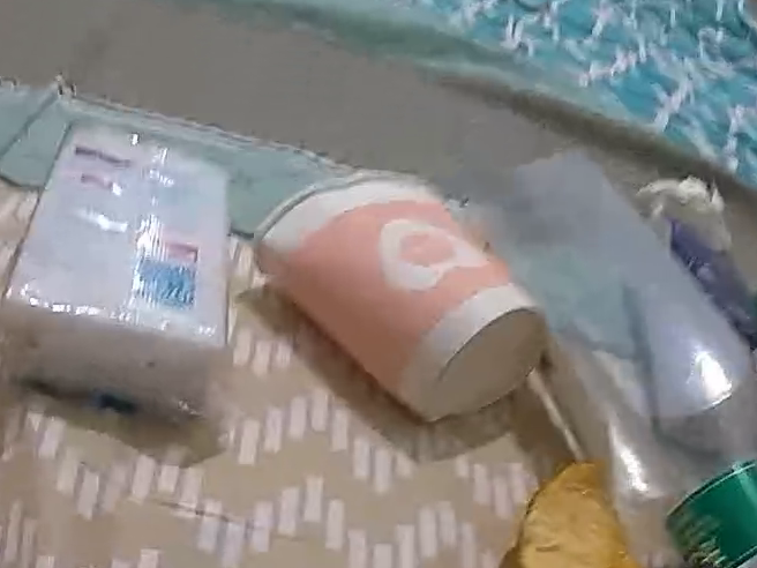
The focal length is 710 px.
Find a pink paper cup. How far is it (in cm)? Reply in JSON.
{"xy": [375, 258], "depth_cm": 21.9}
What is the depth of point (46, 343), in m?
0.170
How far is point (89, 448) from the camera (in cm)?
18.2
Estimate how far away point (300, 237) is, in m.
0.225
